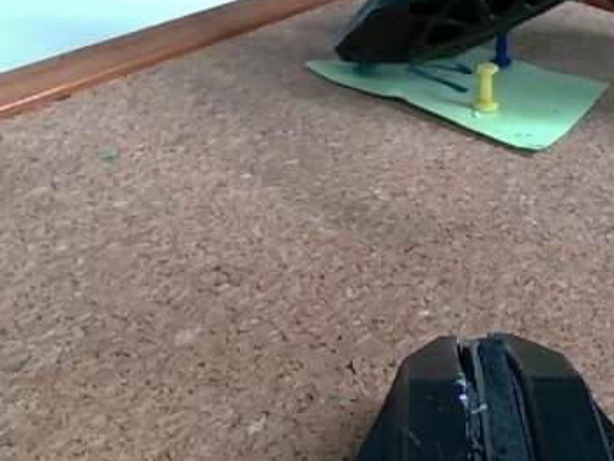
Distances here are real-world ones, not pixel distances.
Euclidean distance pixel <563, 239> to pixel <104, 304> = 96mm
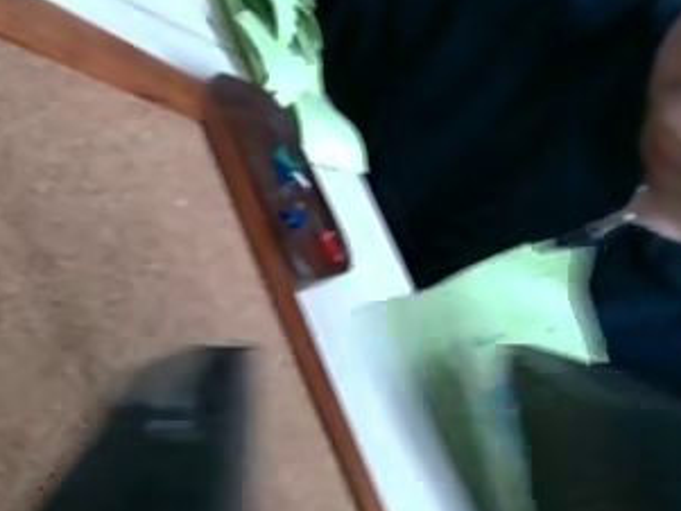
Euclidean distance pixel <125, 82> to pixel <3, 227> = 102mm
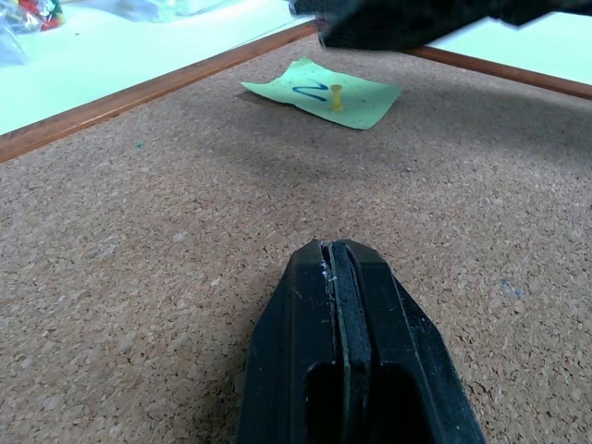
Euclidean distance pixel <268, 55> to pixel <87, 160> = 150mm
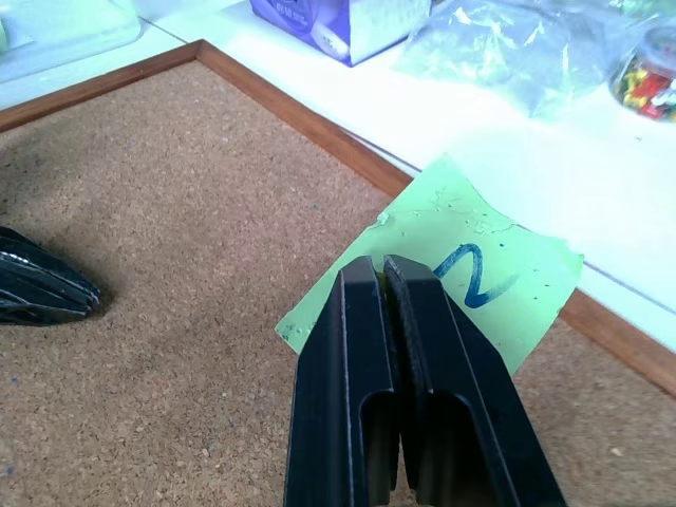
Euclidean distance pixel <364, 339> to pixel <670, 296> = 203mm
